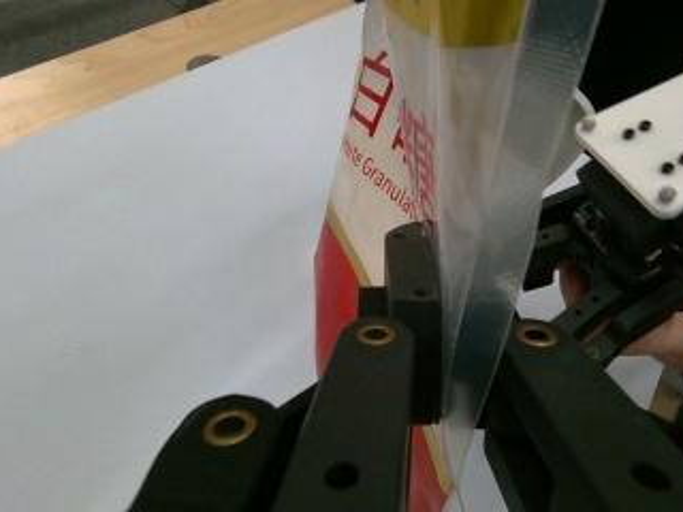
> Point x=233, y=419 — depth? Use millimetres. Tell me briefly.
Measured from the camera, point x=233, y=419 is 63 millimetres away.
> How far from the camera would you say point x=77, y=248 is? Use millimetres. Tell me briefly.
Point x=77, y=248 appears at a camera distance of 327 millimetres.
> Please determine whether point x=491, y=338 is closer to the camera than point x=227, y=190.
Yes.
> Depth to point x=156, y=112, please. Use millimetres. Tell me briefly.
The estimated depth of point x=156, y=112 from the camera is 409 millimetres.
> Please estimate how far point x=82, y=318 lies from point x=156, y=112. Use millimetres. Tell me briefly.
Going straight from point x=82, y=318 to point x=156, y=112 covers 195 millimetres.
